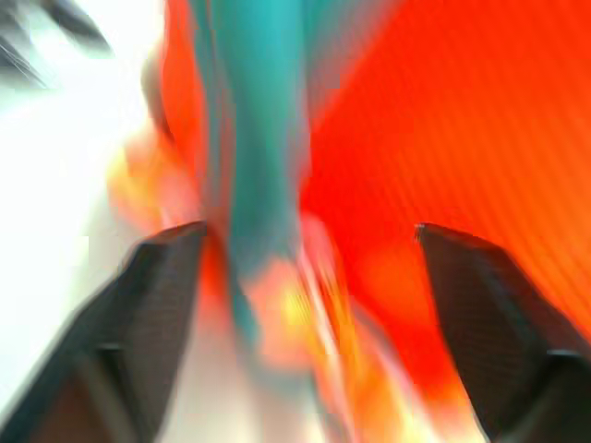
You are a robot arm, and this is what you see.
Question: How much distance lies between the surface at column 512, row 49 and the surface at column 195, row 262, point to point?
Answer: about 0.115 m

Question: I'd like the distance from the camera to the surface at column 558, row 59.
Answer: about 0.106 m

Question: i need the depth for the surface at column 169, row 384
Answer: about 0.075 m

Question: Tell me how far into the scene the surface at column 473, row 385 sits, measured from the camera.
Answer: about 0.074 m

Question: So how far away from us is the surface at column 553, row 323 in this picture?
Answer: about 0.062 m

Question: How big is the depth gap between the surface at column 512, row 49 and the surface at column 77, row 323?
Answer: about 0.048 m

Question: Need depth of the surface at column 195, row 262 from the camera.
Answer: about 0.094 m

